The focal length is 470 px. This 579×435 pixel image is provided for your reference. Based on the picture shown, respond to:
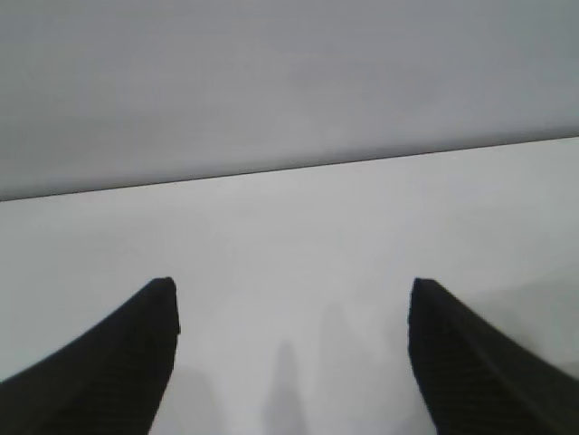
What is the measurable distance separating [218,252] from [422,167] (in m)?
0.168

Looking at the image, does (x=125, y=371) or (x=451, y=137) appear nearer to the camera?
(x=125, y=371)

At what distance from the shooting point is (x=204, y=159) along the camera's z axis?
0.323 m

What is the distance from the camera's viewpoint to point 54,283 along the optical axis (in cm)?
27.8

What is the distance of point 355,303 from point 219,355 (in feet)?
0.296

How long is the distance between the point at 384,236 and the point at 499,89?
134mm

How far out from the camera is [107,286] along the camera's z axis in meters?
0.281

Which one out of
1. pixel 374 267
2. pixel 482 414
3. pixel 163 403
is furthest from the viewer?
pixel 374 267

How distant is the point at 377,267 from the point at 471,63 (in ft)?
0.485

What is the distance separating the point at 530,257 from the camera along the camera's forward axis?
13.08 inches

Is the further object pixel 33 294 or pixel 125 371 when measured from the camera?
pixel 33 294

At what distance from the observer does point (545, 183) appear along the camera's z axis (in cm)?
36.8

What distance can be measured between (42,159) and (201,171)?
0.099m

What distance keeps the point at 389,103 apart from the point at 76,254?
225 millimetres

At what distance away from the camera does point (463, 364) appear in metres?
0.092

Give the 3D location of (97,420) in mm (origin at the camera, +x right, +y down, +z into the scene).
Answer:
(-32, 35, 76)

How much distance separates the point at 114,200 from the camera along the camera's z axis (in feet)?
1.015

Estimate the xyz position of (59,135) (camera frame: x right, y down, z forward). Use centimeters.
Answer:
(-13.8, -4.1, 27.5)

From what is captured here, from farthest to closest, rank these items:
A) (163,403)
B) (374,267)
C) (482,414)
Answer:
(374,267) > (163,403) > (482,414)

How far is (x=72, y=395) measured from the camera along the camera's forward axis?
0.070m

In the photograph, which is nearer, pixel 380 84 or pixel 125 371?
pixel 125 371

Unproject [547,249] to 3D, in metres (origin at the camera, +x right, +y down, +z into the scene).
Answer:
(0.181, 0.032, 0.337)

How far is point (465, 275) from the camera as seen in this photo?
0.318 metres
